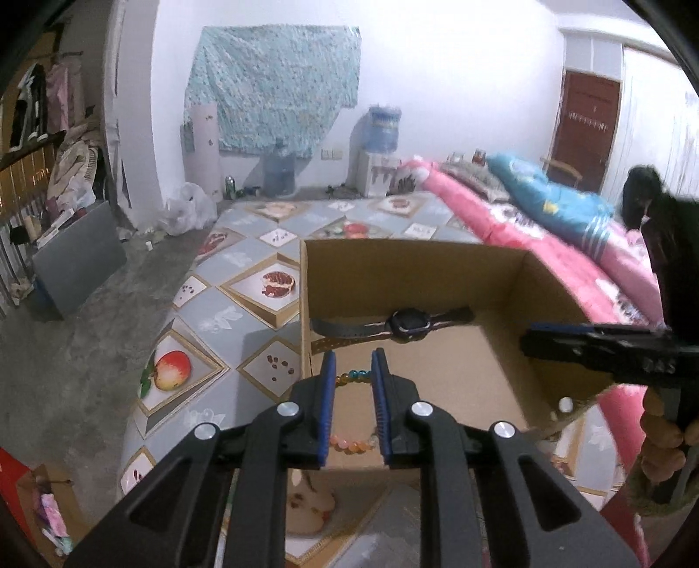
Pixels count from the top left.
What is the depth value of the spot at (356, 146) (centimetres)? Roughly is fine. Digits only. 191
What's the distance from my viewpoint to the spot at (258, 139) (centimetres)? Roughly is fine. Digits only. 171
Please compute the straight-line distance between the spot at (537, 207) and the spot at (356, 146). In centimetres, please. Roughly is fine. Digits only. 166
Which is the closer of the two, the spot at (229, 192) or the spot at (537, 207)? spot at (537, 207)
